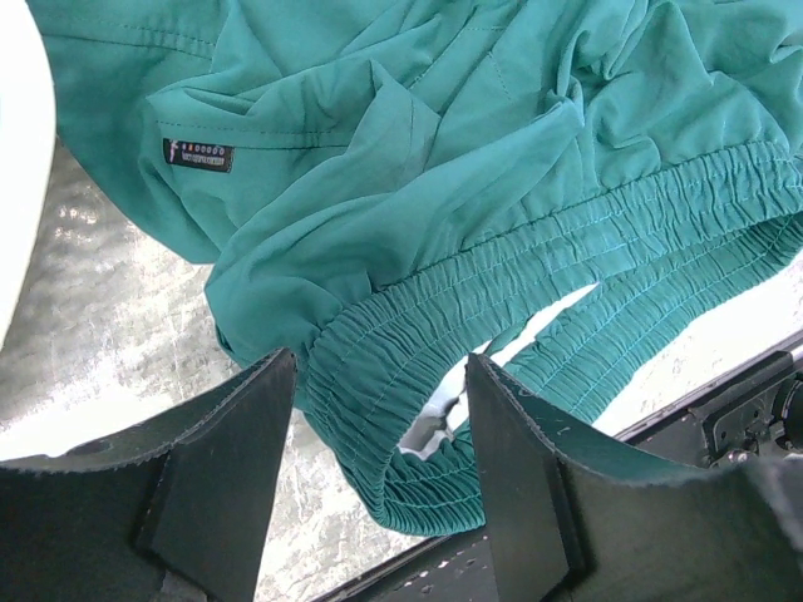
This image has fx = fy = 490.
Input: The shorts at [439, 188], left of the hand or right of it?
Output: Easy: right.
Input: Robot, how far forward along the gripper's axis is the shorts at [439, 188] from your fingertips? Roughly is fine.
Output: 3 inches in the pointing direction.
